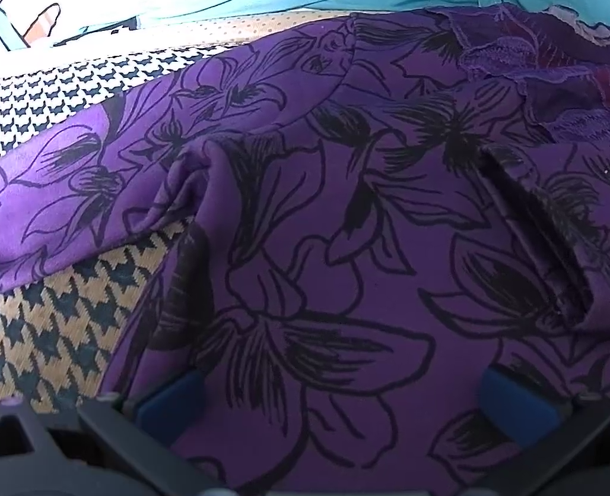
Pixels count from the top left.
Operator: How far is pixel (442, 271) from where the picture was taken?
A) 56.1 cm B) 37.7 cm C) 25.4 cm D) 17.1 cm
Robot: D
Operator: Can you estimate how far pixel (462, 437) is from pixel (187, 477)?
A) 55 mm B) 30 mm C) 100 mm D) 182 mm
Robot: C
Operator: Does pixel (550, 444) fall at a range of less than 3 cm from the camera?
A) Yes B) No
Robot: B
